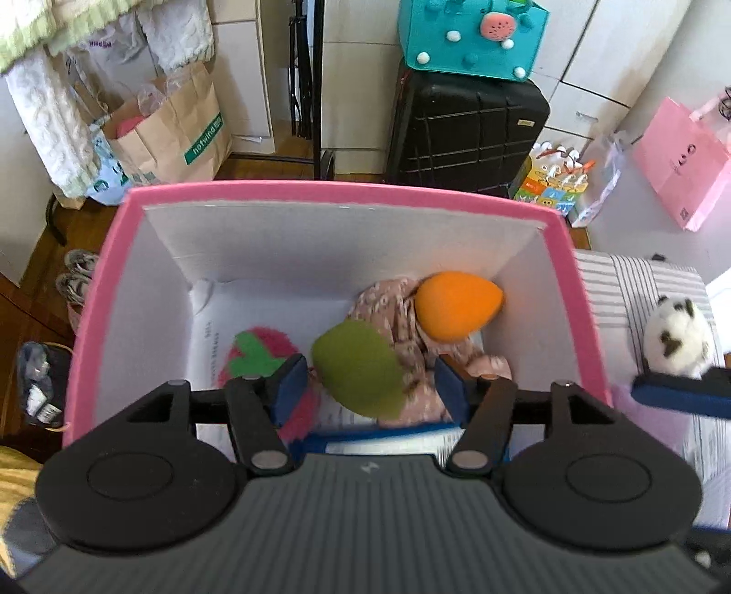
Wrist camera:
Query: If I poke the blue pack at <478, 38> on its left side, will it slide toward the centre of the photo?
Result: no
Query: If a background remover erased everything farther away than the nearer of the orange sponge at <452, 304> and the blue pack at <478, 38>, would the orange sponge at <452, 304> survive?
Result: yes
